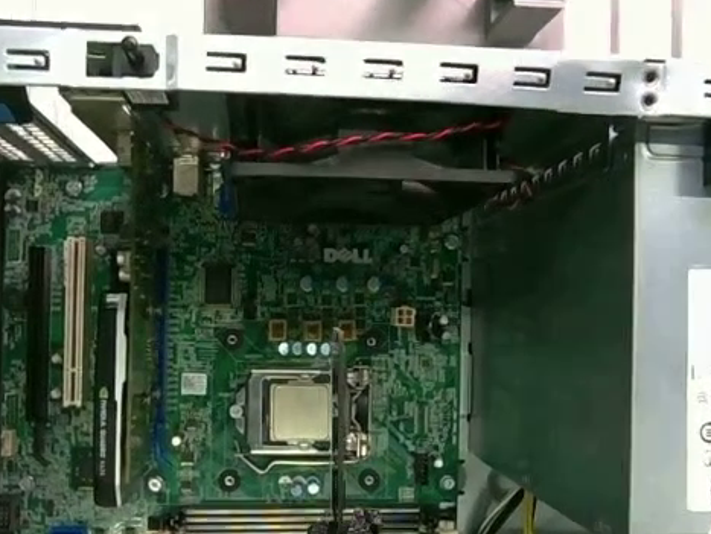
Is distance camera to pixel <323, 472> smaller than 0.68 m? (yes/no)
Yes
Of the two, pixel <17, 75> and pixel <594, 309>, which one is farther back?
Pixel <594, 309>
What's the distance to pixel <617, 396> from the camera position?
Around 0.205 m
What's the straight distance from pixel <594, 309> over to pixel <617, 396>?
Around 0.032 m
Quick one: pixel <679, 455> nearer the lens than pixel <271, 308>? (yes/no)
Yes
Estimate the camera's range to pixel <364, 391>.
Around 0.326 m
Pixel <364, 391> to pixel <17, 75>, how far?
Around 0.227 m
